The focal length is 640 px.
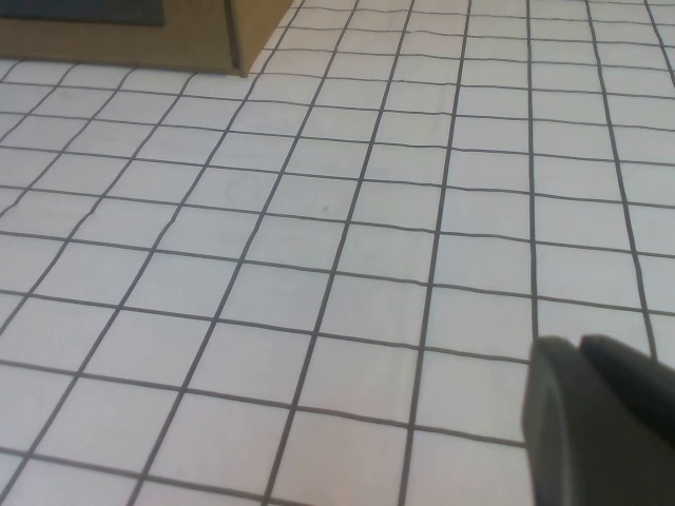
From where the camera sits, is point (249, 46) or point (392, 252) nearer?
point (392, 252)

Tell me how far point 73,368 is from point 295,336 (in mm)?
98

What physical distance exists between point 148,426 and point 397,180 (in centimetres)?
19.3

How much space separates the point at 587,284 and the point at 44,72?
414 millimetres

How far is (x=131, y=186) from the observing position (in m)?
0.376

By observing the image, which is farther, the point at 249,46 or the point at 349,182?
the point at 249,46

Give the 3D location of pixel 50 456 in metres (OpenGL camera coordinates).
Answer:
(-0.108, -0.077, -0.250)

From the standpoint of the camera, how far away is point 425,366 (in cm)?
27.1

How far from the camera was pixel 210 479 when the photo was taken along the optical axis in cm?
23.9

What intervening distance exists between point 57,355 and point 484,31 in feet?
1.283

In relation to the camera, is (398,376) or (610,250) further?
(610,250)

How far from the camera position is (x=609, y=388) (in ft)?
0.302

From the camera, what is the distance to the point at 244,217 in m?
0.350

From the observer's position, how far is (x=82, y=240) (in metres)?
0.341

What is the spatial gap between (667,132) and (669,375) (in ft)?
1.125

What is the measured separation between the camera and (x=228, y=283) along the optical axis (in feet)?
1.031

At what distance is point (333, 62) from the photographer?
47.5 cm

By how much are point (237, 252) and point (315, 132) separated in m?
0.117

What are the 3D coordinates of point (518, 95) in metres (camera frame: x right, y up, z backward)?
(0.126, 0.110, -0.428)

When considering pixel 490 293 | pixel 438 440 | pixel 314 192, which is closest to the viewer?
pixel 438 440

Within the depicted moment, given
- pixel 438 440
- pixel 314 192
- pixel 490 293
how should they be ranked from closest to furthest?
1. pixel 438 440
2. pixel 490 293
3. pixel 314 192

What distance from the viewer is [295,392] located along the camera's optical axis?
0.265 m

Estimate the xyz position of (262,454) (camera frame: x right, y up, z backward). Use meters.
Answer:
(-0.026, -0.075, -0.245)
